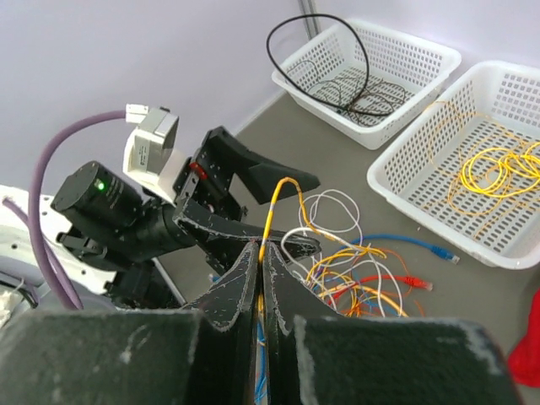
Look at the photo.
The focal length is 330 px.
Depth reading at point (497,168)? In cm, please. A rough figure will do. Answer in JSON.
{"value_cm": 58}
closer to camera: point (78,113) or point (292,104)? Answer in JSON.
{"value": "point (78,113)"}
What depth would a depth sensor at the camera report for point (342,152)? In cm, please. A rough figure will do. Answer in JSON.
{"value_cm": 73}
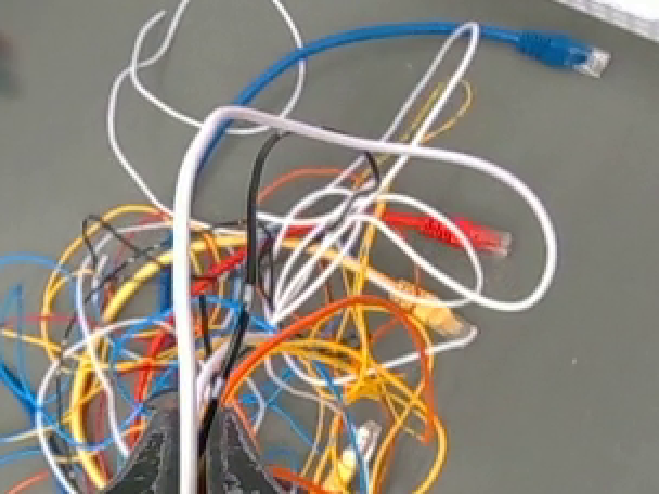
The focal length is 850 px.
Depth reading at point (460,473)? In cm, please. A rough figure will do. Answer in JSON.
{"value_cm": 41}
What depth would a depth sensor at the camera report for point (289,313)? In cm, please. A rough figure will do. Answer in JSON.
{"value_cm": 44}
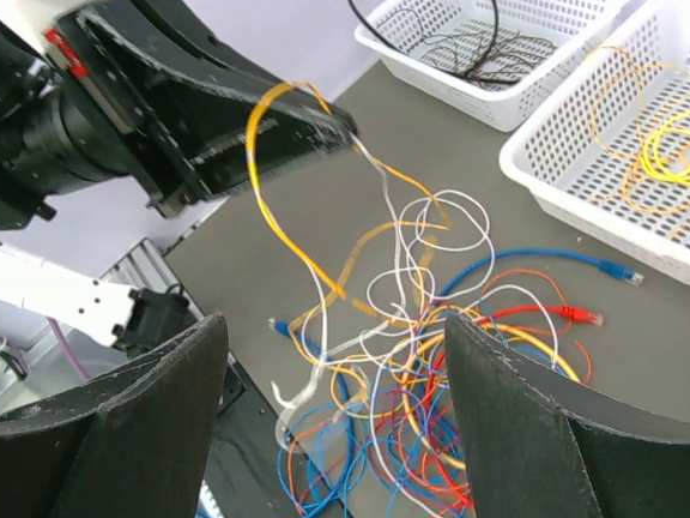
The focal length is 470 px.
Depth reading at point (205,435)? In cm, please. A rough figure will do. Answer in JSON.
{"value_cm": 12}
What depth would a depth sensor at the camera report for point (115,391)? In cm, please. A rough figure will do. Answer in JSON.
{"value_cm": 9}
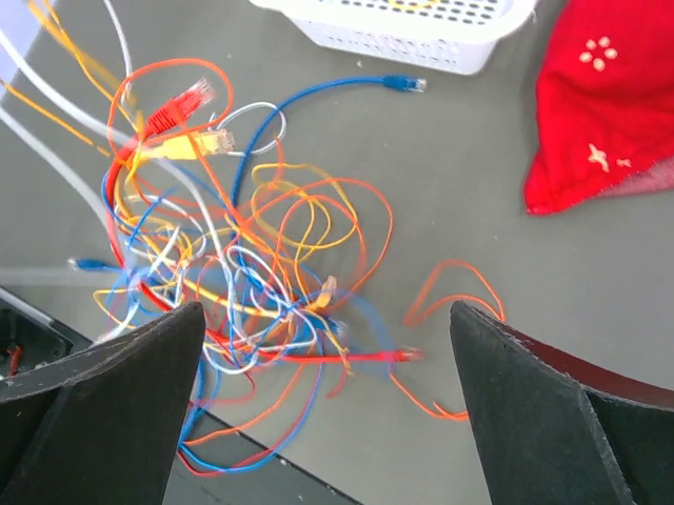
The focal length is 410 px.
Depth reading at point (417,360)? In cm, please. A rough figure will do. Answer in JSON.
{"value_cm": 37}
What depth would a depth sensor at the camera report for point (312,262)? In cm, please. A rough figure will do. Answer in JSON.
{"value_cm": 41}
